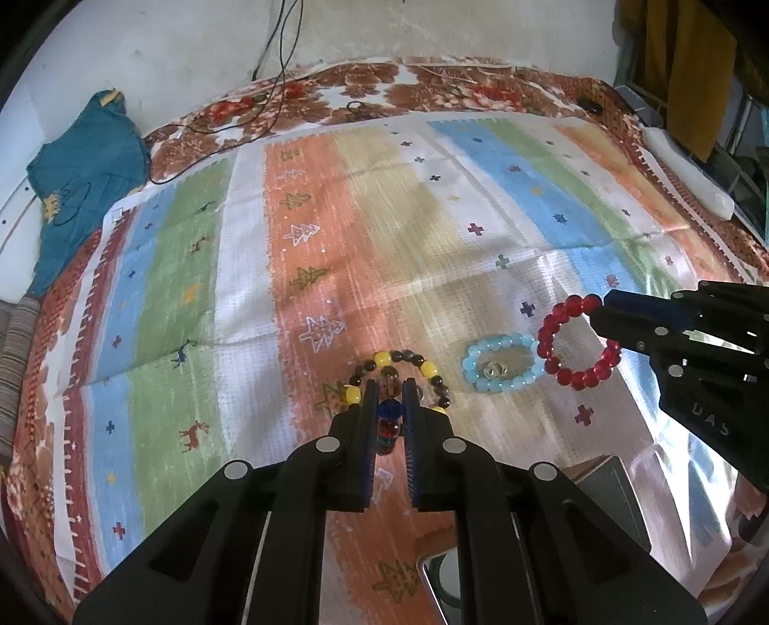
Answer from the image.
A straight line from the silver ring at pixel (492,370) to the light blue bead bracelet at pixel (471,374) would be 0.7 inches long.
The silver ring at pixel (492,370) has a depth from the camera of 9.3 inches.
